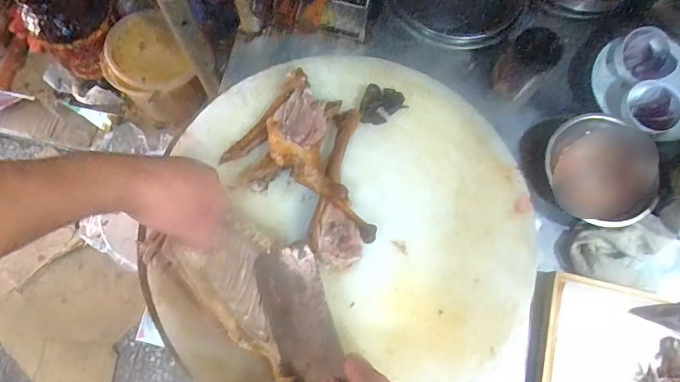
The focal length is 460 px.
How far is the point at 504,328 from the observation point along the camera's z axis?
520 millimetres

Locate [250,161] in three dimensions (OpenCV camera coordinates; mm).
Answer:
(-111, -36, 563)

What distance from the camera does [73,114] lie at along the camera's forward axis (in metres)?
1.376

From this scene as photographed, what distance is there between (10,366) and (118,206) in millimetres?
1257

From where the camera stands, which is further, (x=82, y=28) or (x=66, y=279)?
(x=66, y=279)

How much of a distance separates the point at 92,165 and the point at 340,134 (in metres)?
0.289

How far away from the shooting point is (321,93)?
0.594 m

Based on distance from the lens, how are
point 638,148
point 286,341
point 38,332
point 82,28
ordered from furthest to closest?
point 38,332 → point 82,28 → point 638,148 → point 286,341

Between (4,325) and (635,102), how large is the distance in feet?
5.305

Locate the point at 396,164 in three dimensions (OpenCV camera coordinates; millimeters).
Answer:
(71, -34, 575)

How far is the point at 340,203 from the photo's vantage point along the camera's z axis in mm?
514

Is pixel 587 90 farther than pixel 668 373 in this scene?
Yes

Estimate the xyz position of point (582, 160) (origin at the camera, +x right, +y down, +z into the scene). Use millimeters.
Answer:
(355, -45, 667)

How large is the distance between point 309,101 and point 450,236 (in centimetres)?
23.9

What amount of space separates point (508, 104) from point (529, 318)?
12.85 inches

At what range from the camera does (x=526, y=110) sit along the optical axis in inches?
28.11

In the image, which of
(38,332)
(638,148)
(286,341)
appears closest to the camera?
(286,341)

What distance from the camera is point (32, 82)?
982 mm

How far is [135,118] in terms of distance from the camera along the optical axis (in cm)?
96.5

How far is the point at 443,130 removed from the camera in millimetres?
597

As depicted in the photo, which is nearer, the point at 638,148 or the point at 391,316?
the point at 391,316

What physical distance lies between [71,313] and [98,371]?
18.9 cm

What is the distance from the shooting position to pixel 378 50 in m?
0.764
